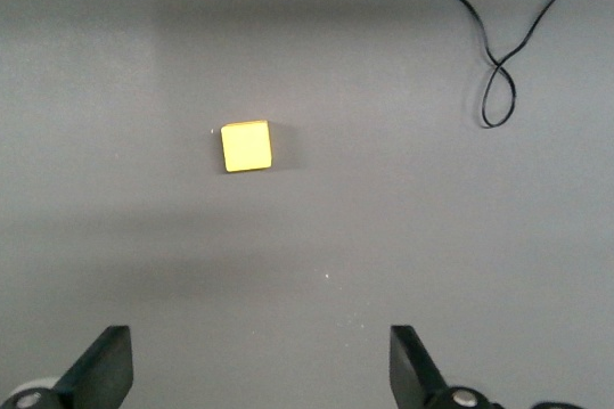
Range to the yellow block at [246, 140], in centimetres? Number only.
49.3

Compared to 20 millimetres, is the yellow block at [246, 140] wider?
yep

